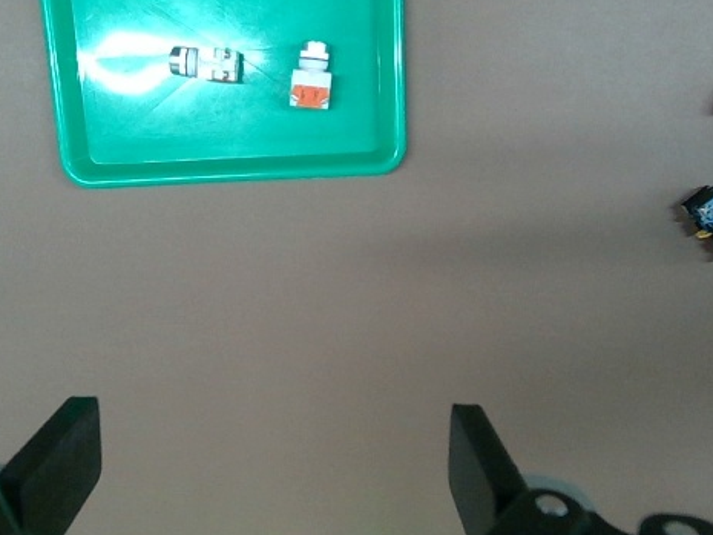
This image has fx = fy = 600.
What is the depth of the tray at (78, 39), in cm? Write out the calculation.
Real size ≈ 33.4 cm
Edge pixels: (49, 54), (401, 34)
Size in the image = sqrt((401 - 49)^2 + (54 - 34)^2) = 353 px
Distance = focal length * real size / size in the image = 600 * 33.4 / 353 = 56.8 cm
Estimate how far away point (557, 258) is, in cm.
62.3
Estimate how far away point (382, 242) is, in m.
0.618
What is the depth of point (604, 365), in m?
0.645
